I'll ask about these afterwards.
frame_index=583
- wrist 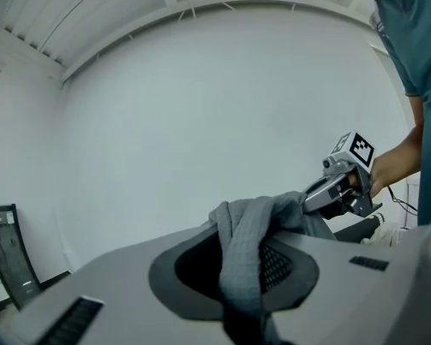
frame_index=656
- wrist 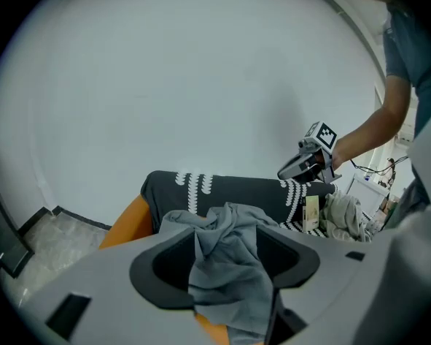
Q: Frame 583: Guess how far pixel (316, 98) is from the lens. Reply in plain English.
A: 61.4 centimetres.
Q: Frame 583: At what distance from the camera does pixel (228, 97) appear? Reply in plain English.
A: The depth is 71.1 centimetres.
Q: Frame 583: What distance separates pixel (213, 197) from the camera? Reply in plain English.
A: 73.2 centimetres from the camera.
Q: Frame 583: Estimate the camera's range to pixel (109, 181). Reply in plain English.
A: Pixel (109, 181) sits about 85.3 centimetres away.
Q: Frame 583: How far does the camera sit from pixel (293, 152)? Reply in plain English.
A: 65.6 centimetres from the camera.
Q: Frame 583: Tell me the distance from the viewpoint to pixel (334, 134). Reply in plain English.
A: Approximately 60.4 centimetres.
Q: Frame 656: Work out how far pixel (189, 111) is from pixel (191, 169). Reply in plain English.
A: 29.2 centimetres
